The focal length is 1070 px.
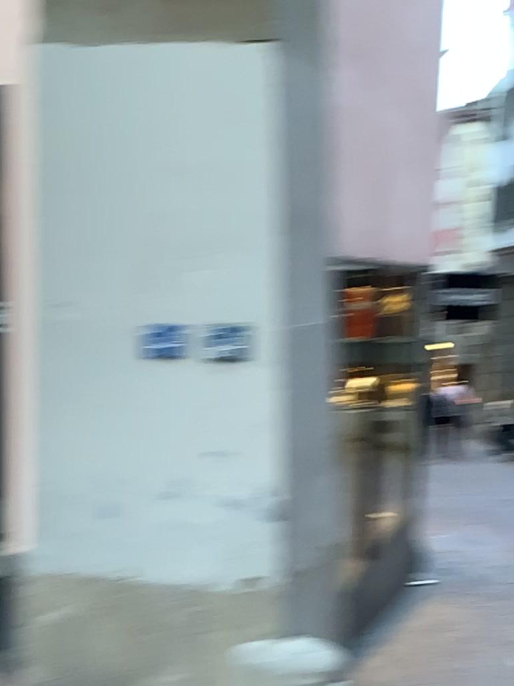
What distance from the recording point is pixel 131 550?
12.3 feet

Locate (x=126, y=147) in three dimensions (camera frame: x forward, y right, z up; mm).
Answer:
(3721, -450, 669)

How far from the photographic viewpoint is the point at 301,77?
3.57m

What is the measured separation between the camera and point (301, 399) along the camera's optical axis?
3.60 meters

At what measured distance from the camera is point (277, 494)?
11.9 ft

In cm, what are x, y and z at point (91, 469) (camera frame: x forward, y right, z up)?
(379, -59, -45)

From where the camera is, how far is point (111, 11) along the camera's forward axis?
3721 millimetres

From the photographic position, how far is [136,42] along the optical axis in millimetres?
3698

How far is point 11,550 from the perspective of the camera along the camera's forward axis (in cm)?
404

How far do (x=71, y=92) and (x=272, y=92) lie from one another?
721mm

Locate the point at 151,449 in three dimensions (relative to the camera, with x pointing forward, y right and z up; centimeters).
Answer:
(372, -37, -37)

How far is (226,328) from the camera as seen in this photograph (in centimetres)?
364

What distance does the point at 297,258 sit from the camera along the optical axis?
3592 mm
